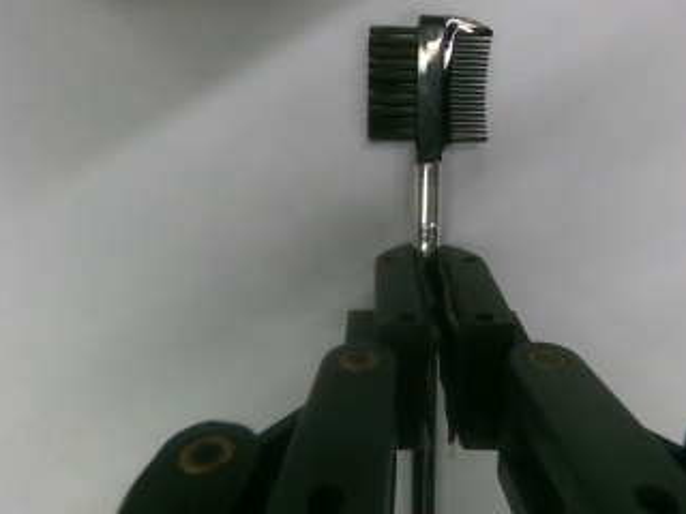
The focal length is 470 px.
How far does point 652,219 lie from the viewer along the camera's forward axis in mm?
102

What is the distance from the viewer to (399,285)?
7.8 cm

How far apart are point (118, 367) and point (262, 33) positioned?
80 millimetres

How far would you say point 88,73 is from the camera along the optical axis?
0.320 feet

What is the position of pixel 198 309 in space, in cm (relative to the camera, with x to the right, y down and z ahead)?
(-3.2, 1.2, 10.7)

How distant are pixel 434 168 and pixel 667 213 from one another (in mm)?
59

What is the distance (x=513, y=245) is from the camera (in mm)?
104

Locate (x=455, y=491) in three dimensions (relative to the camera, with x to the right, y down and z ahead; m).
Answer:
(0.027, 0.056, 0.108)

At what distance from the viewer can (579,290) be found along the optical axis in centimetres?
10.6

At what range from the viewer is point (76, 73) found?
98 mm

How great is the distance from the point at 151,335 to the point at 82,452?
0.034 m

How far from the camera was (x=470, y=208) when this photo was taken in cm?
10.2

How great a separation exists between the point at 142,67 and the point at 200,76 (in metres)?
0.011

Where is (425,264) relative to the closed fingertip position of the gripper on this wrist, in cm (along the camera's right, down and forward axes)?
(-0.2, -0.6, -1.8)

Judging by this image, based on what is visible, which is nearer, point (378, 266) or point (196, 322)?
point (378, 266)

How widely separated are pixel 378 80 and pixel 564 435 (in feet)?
0.220

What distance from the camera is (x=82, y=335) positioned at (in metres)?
0.108

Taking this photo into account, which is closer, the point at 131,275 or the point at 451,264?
the point at 451,264

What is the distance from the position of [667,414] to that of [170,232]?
0.129 metres

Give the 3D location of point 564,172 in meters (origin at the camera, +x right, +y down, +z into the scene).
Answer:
(0.050, -0.019, 0.100)

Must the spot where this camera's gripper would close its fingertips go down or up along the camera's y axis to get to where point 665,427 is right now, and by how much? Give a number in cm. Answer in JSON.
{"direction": "down", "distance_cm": 3.7}

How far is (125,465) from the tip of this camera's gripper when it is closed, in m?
0.083

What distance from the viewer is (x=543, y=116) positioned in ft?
0.321

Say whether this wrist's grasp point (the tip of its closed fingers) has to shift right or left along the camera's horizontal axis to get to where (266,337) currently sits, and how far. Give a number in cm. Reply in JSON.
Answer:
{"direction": "left", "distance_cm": 3.7}
